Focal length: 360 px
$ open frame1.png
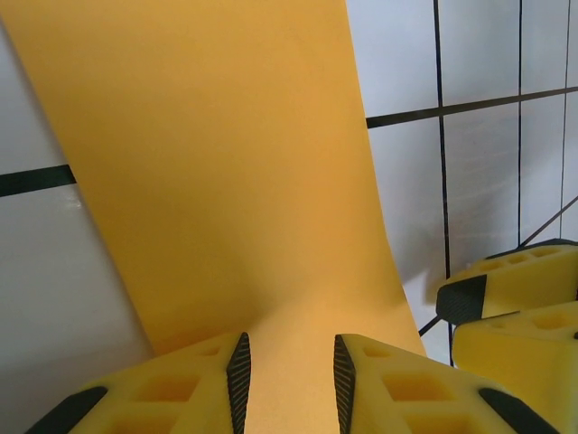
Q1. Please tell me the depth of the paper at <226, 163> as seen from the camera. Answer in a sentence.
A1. Looking through the camera, the paper at <226, 163> is about 9.5 centimeters away.

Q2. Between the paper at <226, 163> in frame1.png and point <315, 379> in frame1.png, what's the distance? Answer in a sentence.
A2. The vector from the paper at <226, 163> in frame1.png to point <315, 379> in frame1.png has a length of 8.1 centimeters.

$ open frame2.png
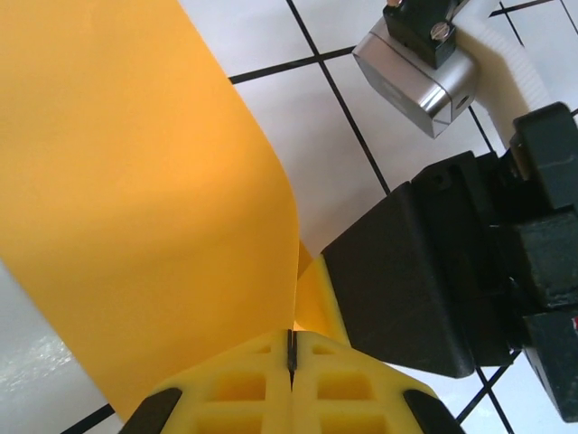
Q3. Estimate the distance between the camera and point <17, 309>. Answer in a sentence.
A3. The range from the camera to point <17, 309> is 11.6 centimeters.

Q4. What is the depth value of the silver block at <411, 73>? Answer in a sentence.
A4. From where the picture was taken, the silver block at <411, 73> is about 12.1 centimeters away.

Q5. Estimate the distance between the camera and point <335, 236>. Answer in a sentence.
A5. Seen from the camera, point <335, 236> lies at a depth of 17.3 centimeters.

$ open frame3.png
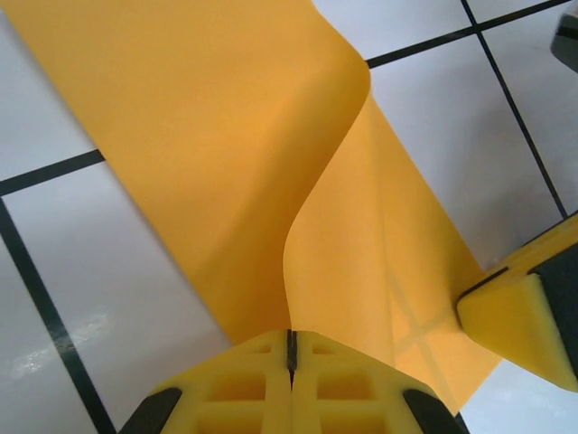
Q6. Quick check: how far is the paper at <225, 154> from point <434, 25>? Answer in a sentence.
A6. The real-world distance between the paper at <225, 154> and point <434, 25> is approximately 11.4 centimeters.

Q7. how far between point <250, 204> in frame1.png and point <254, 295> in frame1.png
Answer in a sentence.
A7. As the crow flies, point <250, 204> in frame1.png to point <254, 295> in frame1.png is 2.7 centimeters.

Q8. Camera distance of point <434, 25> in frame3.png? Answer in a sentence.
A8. The camera depth at point <434, 25> in frame3.png is 15.7 centimeters.

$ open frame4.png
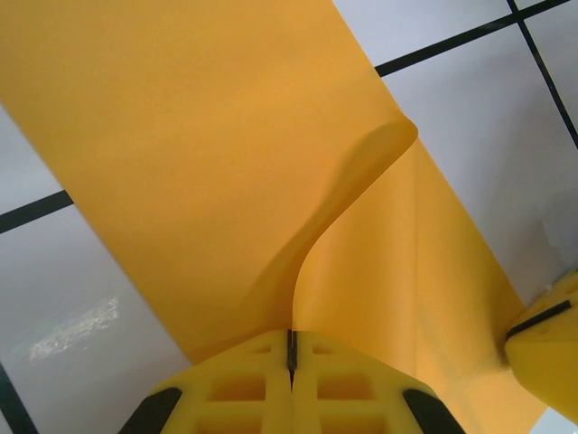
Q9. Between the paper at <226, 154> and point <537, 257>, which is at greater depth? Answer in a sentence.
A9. Of the paper at <226, 154> and point <537, 257>, the one with the larger depth is point <537, 257>.

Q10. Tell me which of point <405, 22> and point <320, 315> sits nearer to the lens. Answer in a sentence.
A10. Weighing point <405, 22> against point <320, 315> for camera distance, the nearer is point <320, 315>.

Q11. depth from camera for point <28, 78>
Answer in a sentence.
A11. The camera depth at point <28, 78> is 8.6 centimeters.

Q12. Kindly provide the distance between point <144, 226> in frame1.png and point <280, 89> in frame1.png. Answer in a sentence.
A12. distance from point <144, 226> in frame1.png to point <280, 89> in frame1.png is roughly 5.4 centimeters

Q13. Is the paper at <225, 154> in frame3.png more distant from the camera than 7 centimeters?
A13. yes

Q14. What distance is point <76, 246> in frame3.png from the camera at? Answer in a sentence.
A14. The camera depth at point <76, 246> in frame3.png is 9.9 centimeters.

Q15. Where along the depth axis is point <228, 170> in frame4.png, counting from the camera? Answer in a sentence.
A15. The camera sees point <228, 170> in frame4.png at a depth of 9.8 centimeters.

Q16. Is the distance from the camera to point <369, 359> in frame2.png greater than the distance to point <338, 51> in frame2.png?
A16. no

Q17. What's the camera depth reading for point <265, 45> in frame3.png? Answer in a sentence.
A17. Point <265, 45> in frame3.png lies at roughly 12.7 centimeters from the camera.

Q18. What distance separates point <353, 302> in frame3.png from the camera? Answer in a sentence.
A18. The distance from the camera to point <353, 302> in frame3.png is 10.6 centimeters.

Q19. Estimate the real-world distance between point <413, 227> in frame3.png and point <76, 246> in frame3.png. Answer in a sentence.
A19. Point <413, 227> in frame3.png and point <76, 246> in frame3.png are 11.4 centimeters apart.

